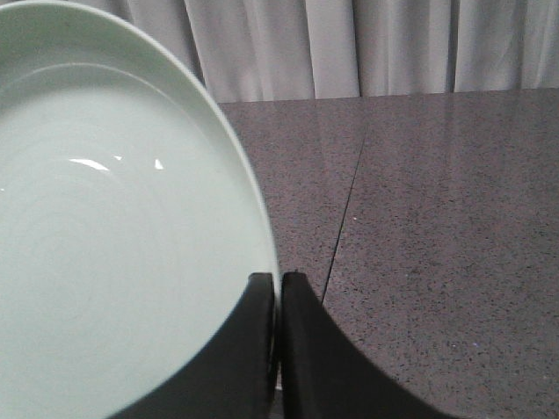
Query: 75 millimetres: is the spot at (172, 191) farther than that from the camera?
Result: Yes.
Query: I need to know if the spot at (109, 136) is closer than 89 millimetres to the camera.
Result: No.
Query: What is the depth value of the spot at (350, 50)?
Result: 81.3 centimetres from the camera.
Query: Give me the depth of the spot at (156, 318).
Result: About 15.6 centimetres from the camera.
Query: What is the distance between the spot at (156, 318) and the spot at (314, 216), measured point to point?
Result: ~39.7 centimetres
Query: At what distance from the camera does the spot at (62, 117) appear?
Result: The spot at (62, 117) sits about 16.4 centimetres away.
